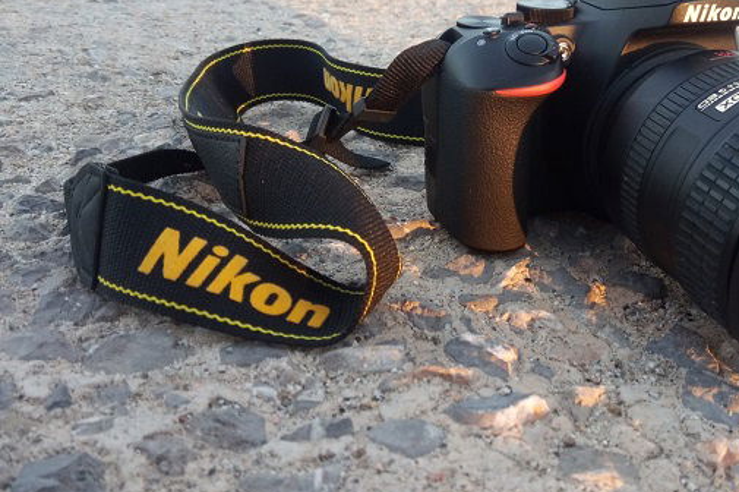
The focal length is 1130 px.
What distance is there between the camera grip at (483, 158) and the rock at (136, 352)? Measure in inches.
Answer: About 4.8 inches.
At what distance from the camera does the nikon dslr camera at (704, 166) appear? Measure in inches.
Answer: About 13.0 inches.
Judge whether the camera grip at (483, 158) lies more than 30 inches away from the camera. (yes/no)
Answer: No.
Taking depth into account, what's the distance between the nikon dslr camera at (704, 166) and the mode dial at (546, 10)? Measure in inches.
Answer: About 3.5 inches.
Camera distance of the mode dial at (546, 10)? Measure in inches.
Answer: About 15.2 inches.
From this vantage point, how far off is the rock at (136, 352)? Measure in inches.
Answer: About 13.0 inches.
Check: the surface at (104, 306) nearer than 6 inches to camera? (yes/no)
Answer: No.
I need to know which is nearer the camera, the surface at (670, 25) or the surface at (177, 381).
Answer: The surface at (177, 381).
